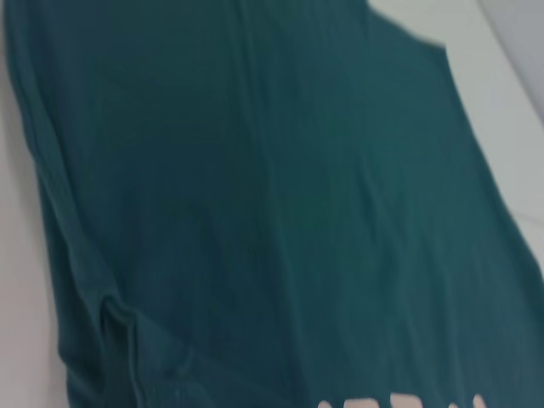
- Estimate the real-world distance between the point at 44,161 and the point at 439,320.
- ~297 millimeters
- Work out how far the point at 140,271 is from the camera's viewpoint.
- ~256 millimeters
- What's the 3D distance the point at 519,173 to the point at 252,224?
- ~489 millimeters
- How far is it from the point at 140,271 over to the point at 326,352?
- ~123 millimeters
